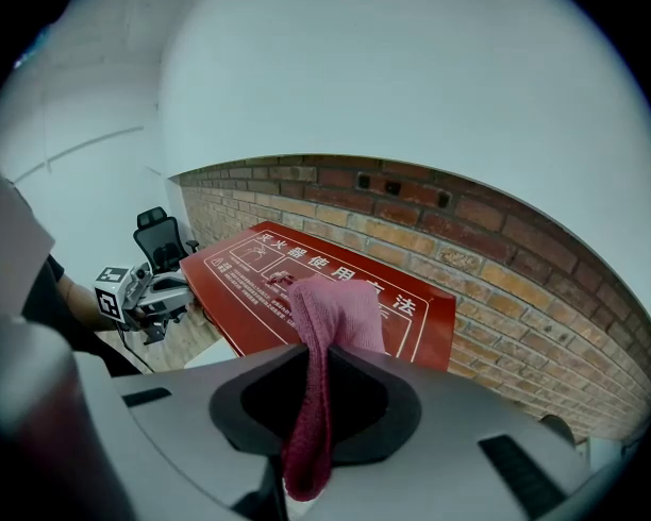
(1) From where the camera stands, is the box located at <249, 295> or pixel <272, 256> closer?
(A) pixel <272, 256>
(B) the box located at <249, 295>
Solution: (B) the box located at <249, 295>
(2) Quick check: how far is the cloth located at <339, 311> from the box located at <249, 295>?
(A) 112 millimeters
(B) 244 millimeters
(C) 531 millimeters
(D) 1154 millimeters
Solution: (A) 112 millimeters
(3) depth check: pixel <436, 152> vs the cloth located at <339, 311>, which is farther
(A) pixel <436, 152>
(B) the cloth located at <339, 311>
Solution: (A) pixel <436, 152>
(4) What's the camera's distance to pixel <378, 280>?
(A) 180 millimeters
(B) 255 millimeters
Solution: (A) 180 millimeters
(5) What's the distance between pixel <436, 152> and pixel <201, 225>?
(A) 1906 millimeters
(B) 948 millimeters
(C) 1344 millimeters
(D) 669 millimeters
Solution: (A) 1906 millimeters
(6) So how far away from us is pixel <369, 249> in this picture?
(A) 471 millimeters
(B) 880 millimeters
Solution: (A) 471 millimeters
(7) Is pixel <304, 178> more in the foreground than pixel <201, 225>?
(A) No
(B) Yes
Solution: (B) Yes
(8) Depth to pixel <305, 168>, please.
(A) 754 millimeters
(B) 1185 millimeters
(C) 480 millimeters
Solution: (C) 480 millimeters
